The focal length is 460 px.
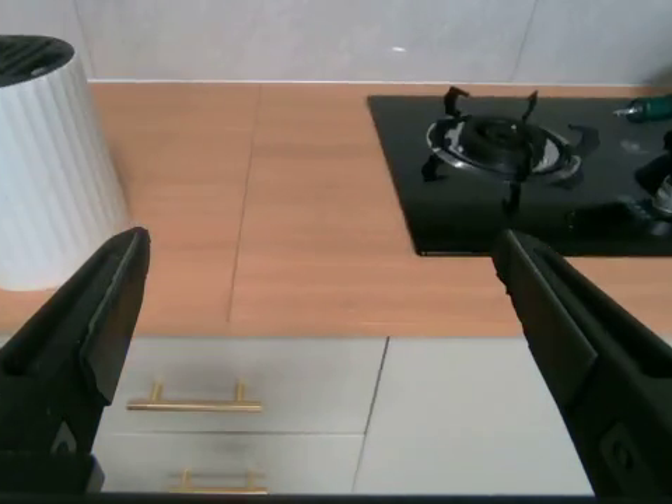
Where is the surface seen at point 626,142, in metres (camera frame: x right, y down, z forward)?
(0.436, -0.166, 0.734)

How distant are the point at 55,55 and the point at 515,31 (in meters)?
0.775

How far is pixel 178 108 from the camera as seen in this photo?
0.740 metres

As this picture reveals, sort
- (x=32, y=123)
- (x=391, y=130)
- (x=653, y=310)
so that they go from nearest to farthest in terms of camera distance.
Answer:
(x=32, y=123) < (x=653, y=310) < (x=391, y=130)

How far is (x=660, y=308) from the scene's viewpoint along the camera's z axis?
48.5 cm

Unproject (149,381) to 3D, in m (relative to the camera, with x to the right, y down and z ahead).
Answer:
(-0.207, 0.144, 0.488)

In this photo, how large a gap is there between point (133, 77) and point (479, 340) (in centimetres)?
75.0

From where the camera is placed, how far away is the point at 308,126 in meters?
0.727

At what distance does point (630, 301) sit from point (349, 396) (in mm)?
315

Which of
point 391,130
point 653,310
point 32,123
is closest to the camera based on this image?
point 32,123

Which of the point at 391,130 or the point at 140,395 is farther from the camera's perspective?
the point at 391,130

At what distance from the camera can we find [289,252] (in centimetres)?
49.3

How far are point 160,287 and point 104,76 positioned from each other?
23.18 inches

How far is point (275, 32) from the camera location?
2.607 feet

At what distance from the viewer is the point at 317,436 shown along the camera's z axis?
2.068 feet

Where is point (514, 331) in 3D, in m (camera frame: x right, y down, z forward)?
(0.170, 0.077, 0.461)

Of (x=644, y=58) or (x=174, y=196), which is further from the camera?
(x=644, y=58)

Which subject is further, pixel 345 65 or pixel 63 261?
pixel 345 65

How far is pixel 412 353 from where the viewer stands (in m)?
0.496

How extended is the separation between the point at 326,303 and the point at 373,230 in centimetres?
12.8

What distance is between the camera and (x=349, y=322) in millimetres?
433

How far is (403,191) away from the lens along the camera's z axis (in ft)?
1.968

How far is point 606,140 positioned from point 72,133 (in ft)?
2.417
